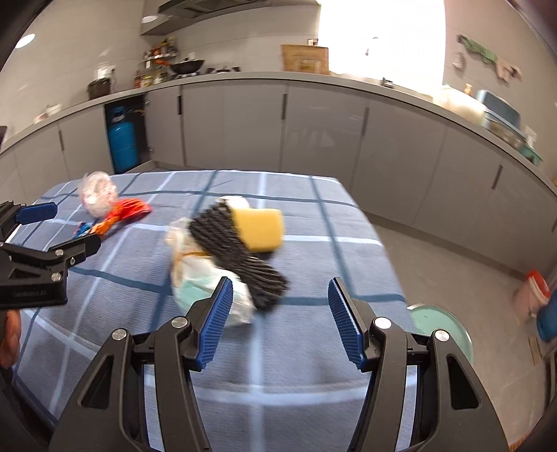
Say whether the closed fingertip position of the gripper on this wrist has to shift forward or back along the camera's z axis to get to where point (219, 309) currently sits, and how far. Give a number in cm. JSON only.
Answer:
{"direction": "back", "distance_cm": 3.5}

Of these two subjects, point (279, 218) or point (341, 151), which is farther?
point (341, 151)

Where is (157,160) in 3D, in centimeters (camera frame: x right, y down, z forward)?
(-110.0, -62.2, 165.9)

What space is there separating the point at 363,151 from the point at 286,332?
1.05 metres

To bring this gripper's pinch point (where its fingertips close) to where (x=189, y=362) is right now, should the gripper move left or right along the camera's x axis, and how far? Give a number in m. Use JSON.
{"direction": "left", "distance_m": 0.032}

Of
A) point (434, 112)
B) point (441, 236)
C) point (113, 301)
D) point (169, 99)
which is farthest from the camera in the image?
point (169, 99)

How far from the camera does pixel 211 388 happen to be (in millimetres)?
136

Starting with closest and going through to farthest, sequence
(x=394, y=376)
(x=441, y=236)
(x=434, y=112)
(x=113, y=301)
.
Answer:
(x=394, y=376), (x=113, y=301), (x=434, y=112), (x=441, y=236)

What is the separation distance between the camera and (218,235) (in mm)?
205

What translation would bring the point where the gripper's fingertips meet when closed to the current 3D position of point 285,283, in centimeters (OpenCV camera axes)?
(0.5, 1.5, 6.9)

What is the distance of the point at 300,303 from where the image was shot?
0.22m

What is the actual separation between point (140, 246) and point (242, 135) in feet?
3.77

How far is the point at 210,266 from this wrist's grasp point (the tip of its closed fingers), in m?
0.08

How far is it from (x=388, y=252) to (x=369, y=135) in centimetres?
62.0

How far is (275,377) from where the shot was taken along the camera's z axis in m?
0.15

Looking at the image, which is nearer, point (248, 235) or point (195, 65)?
point (248, 235)

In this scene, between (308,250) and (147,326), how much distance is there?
21.8 centimetres

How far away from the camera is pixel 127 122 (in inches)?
53.85

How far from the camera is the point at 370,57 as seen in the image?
1028 millimetres

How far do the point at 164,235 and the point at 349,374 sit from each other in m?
0.29

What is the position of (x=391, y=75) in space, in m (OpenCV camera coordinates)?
(0.805, -1.097, 1.088)

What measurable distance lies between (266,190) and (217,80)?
1.15 metres

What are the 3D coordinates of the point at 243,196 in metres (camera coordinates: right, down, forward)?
(-0.065, -0.058, 0.381)

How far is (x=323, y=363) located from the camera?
0.16m

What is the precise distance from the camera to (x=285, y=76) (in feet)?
3.04

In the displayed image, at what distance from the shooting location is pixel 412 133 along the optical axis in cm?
83.6

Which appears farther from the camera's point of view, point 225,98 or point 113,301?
point 225,98
